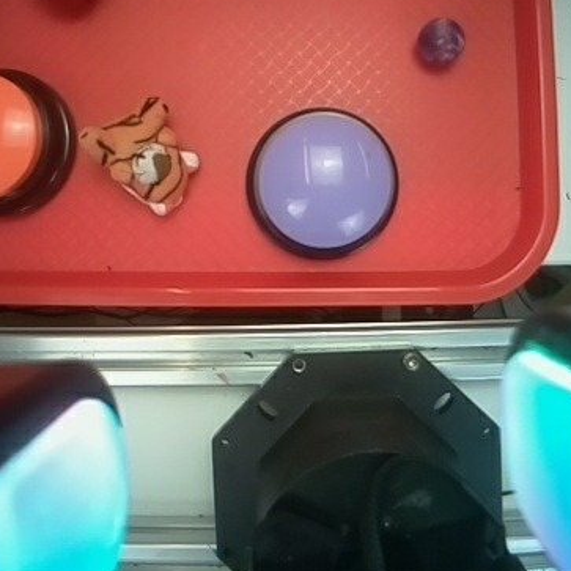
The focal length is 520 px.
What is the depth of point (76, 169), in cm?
30.8
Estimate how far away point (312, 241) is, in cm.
28.6
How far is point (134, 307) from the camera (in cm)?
30.4
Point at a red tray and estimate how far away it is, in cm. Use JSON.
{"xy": [529, 62], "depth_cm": 31.2}
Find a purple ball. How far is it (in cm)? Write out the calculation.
Position in the image: (441, 43)
Edge pixels: (416, 44), (464, 44)
Span in the image = 464 - 416 = 48 px
Actual span ≈ 2.8 cm
Depth = focal length * actual span / span in the image = 520 * 2.8 / 48 = 30.3 cm
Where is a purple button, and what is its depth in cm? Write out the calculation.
Position in the image: (321, 181)
Edge pixels: (322, 110), (322, 257)
Span in the image = 257 - 110 = 147 px
Actual span ≈ 8.1 cm
Depth = focal length * actual span / span in the image = 520 * 8.1 / 147 = 28.7 cm
